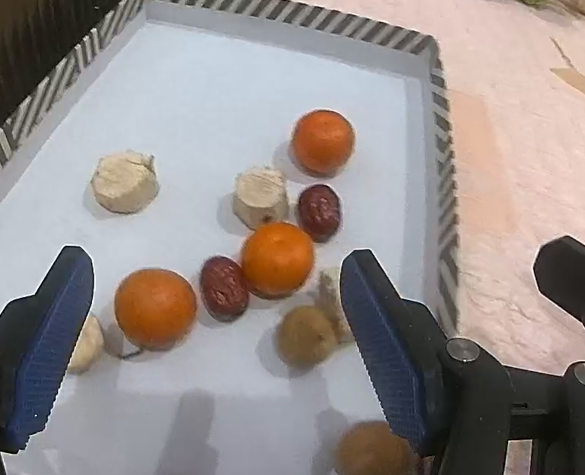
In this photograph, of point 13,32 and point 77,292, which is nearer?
point 77,292

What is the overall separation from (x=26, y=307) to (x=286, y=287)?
124 mm

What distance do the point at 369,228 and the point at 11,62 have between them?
1.272 feet

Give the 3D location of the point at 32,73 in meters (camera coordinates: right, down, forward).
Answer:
(-0.282, -0.172, 0.423)

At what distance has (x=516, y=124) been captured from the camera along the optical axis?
320 millimetres

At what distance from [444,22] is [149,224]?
351 millimetres

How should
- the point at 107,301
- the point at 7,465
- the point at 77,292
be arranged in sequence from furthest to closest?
the point at 107,301 > the point at 7,465 > the point at 77,292

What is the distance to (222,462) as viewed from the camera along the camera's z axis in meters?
0.164

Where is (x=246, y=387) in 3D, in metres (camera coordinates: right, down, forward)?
(-0.017, 0.062, 0.184)

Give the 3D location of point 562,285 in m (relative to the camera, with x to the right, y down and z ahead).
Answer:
(0.078, 0.017, 0.118)

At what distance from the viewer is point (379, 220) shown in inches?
9.66

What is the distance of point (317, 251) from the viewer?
228 mm

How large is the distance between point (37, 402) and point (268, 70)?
0.277 m

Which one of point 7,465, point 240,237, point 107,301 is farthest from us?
point 240,237

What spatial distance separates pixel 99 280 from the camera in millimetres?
198

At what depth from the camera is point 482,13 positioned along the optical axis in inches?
17.28

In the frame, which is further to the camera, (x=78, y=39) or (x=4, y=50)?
(x=78, y=39)

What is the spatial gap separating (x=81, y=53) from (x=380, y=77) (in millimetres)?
209

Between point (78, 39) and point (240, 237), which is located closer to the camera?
point (240, 237)

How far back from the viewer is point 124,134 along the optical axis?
25.1 centimetres

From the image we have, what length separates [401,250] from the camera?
237 millimetres

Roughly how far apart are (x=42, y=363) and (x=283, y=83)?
0.262 m

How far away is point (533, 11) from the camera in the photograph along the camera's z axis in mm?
476
